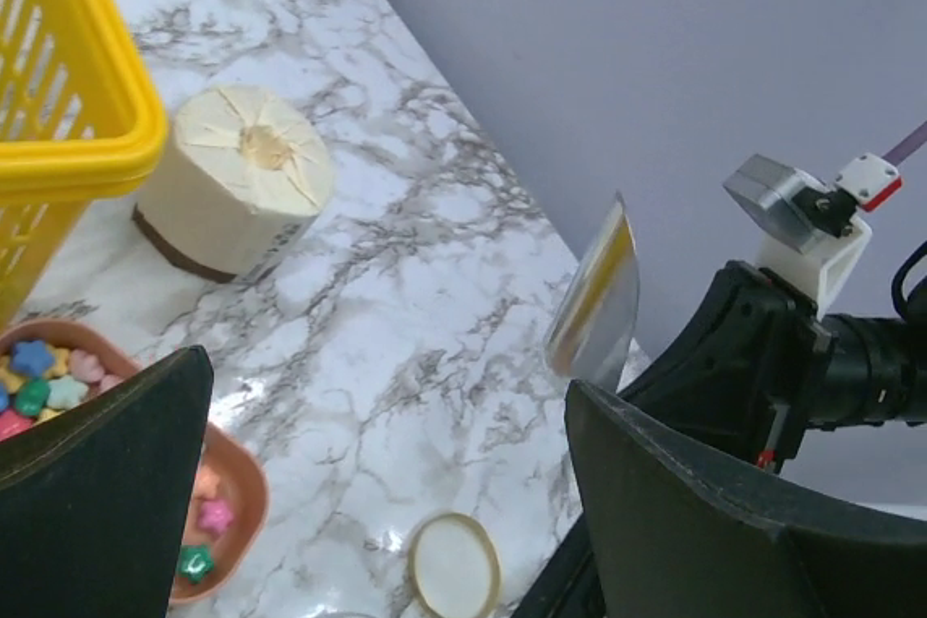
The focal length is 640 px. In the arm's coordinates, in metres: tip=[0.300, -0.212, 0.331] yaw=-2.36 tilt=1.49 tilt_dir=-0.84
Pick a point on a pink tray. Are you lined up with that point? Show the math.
Pink tray: at (243, 487)
Spot straight below the gripper: (106, 599)
Offset right in the image ≈ 0.065 m
Offset up in the image ≈ 0.072 m
Image right, in the arm's axes = (cos(yaw), sin(yaw)) = (cos(-2.36), sin(-2.36)) = (-0.710, -0.704)
Image up, in the arm's axes = (-sin(yaw), cos(yaw)) = (0.704, -0.710)
Move = offset right · image right + offset up · image up = 0.065 · (-0.710, -0.704) + 0.072 · (0.704, -0.710) = (0.005, -0.097) m
New position = tip + move = (0.300, -0.212) + (0.005, -0.097) = (0.305, -0.309) m
Distance to move = √(0.005² + (-0.097)²) = 0.097 m
Lined up (within 0.02 m)? 0.097 ≥ 0.02, so no
